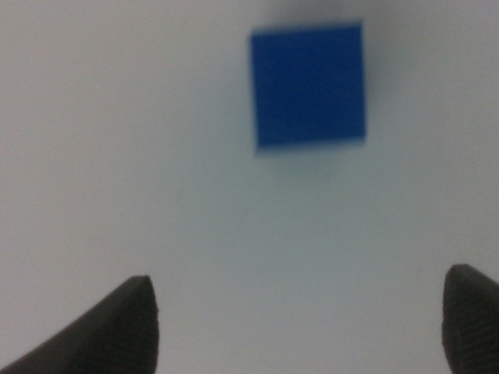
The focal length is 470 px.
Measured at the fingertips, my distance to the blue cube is 10.7 centimetres.
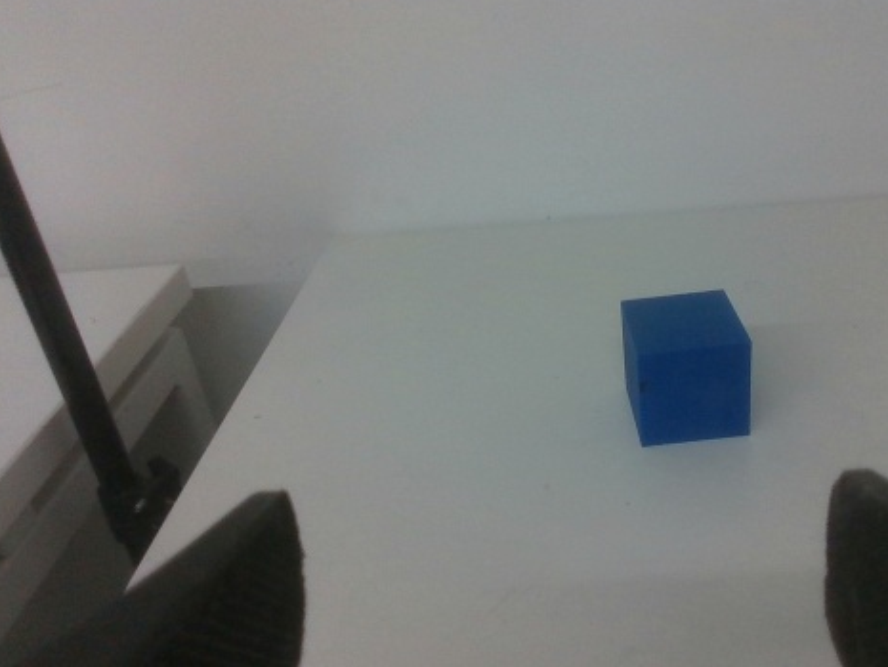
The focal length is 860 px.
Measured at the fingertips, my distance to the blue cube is 26.5 centimetres.
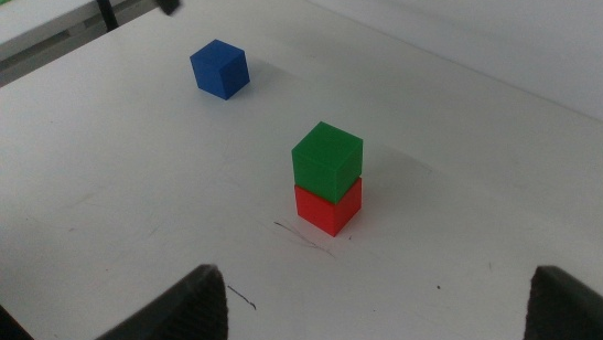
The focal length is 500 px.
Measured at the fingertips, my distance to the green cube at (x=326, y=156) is 34.9 centimetres.
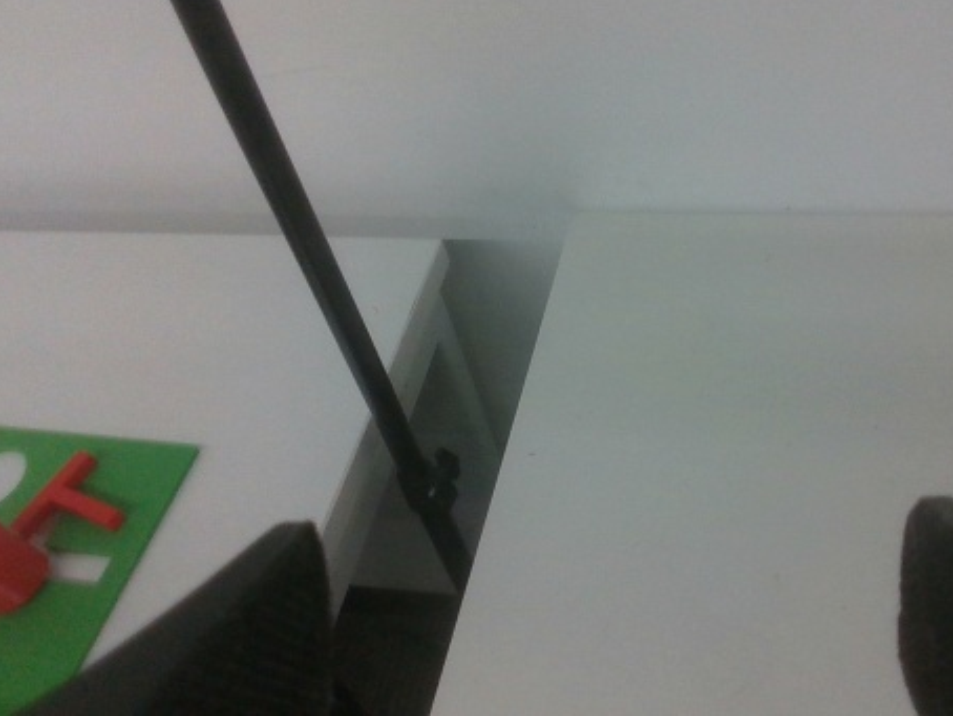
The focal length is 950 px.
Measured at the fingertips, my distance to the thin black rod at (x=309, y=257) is 41.8 centimetres.
